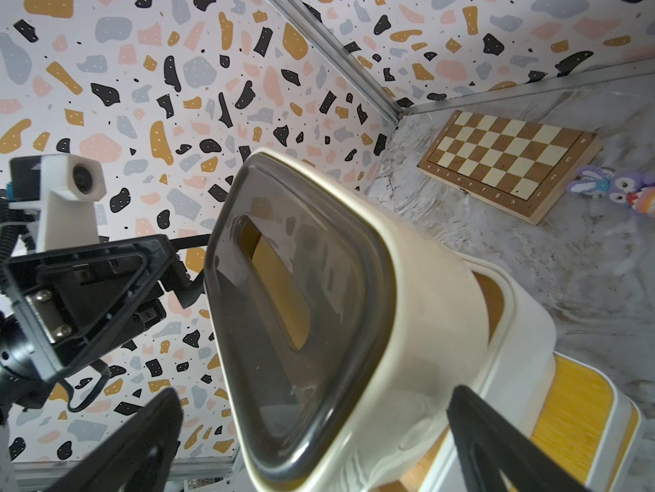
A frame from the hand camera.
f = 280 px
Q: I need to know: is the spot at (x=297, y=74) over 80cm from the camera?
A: Nope
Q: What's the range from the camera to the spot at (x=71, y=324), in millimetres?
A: 145mm
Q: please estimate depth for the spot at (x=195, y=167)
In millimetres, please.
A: 569mm
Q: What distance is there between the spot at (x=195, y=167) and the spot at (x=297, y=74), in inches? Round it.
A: 12in
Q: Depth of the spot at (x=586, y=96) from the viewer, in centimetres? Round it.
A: 41cm
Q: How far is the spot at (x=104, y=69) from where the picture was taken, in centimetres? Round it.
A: 46cm
